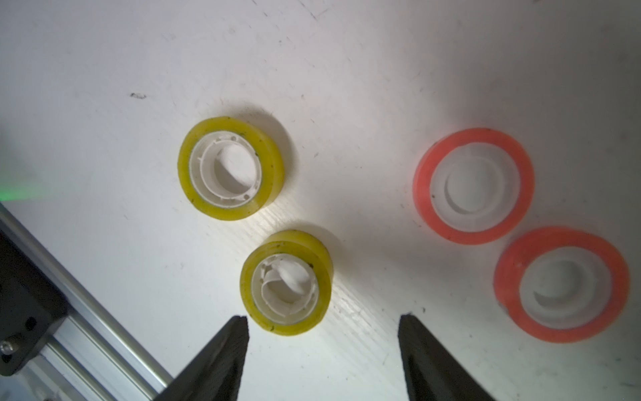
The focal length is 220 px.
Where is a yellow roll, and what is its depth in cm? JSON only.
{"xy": [290, 248], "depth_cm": 10.8}
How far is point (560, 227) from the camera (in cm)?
10.8
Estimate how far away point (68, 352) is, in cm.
15.4
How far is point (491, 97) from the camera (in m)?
0.10
